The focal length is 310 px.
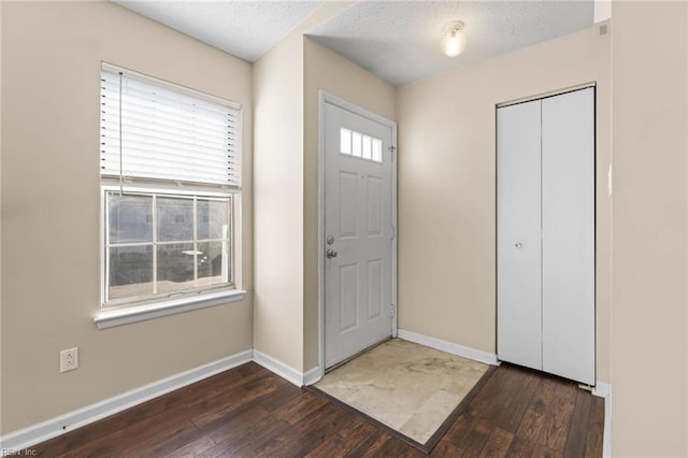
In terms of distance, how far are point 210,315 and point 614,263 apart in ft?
8.37

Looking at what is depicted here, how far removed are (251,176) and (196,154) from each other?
471 mm

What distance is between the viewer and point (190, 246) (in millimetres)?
2414

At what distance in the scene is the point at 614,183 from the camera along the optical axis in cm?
36

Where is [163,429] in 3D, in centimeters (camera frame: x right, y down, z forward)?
(-104, 116, 178)

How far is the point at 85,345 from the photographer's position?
6.10ft

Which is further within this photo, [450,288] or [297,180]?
[450,288]

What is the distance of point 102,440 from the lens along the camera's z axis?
66.9 inches

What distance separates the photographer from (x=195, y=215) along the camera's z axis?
2430 millimetres

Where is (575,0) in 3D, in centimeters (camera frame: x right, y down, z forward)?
(141, -139, 188)

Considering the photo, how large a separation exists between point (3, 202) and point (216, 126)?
1360mm

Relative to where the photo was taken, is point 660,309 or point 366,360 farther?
point 366,360

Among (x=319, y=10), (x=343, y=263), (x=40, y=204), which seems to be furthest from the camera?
(x=343, y=263)

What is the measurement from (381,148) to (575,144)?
1.52 metres

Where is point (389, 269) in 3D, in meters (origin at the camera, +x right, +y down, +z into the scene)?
(0.46, 0.41, 3.13)

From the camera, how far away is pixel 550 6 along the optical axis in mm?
1938

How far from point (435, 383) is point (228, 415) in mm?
1439

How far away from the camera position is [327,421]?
186 cm

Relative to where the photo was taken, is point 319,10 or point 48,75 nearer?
point 48,75

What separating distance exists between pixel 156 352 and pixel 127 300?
1.33ft

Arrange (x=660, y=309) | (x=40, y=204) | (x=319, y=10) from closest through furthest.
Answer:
(x=660, y=309), (x=40, y=204), (x=319, y=10)

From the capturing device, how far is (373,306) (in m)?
2.93

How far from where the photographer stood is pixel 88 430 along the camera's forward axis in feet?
5.82
